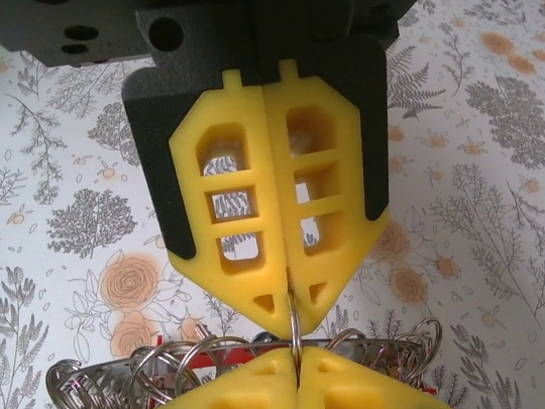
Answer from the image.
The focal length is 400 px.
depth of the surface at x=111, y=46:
96 mm
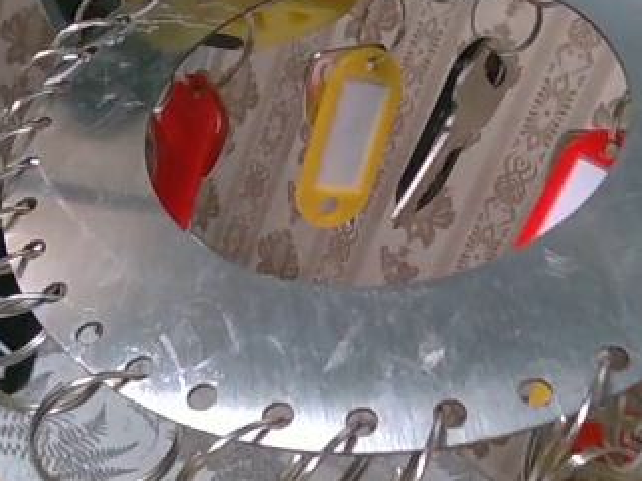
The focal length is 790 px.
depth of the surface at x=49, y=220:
134 mm
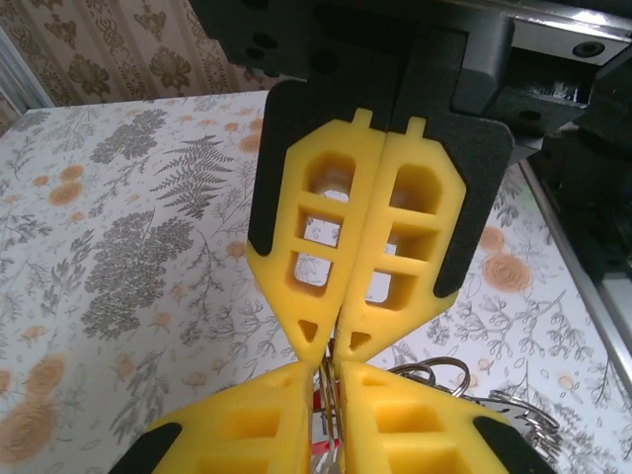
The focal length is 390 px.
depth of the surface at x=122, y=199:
446 mm
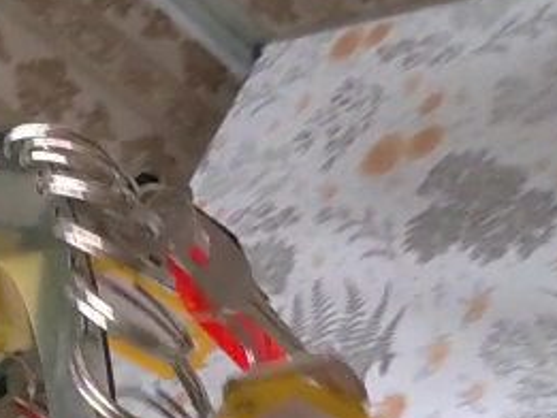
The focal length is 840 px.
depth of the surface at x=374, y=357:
533 mm
